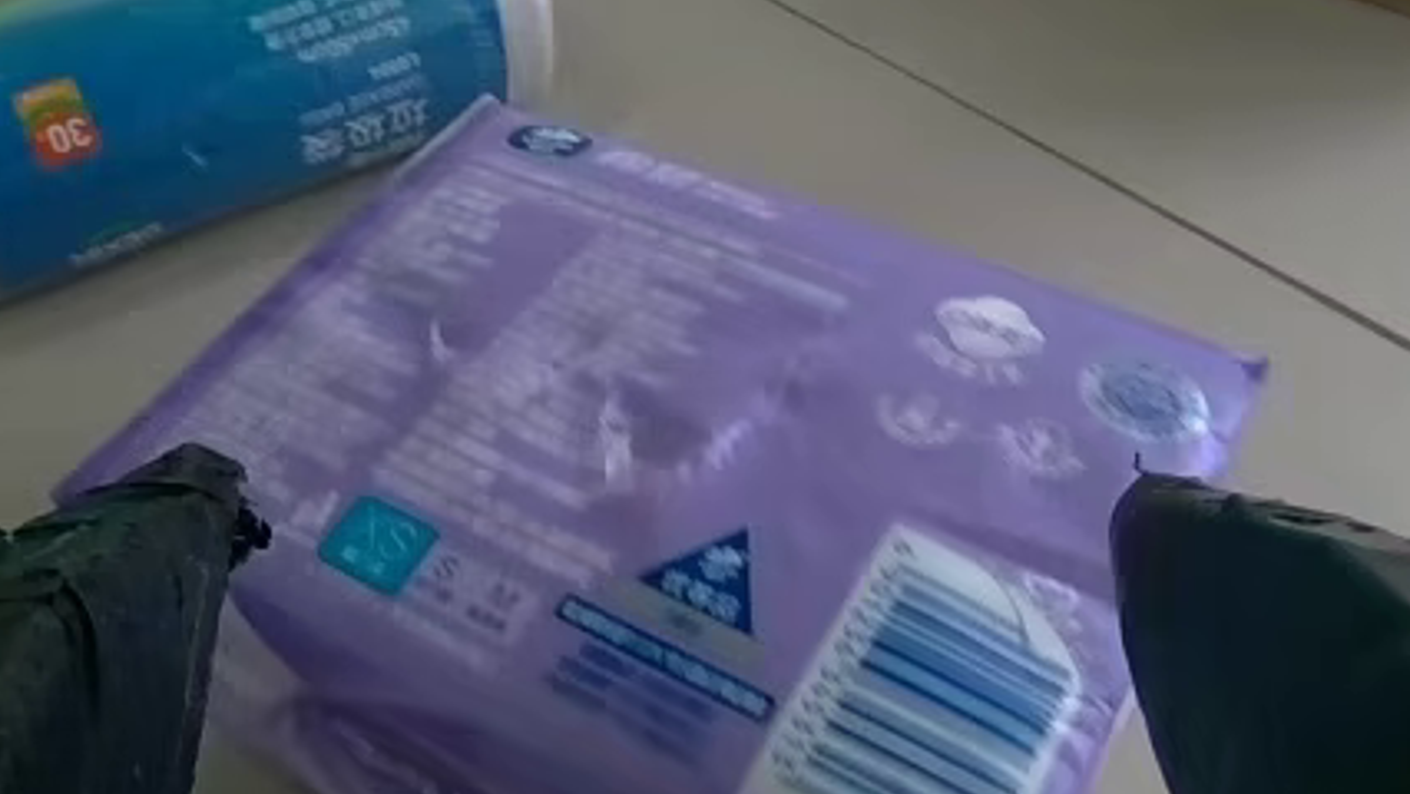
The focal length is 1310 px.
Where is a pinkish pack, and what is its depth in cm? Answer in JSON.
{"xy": [680, 590], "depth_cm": 12.5}
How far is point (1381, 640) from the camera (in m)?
0.069
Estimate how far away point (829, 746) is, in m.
0.113
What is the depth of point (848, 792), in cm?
11.0
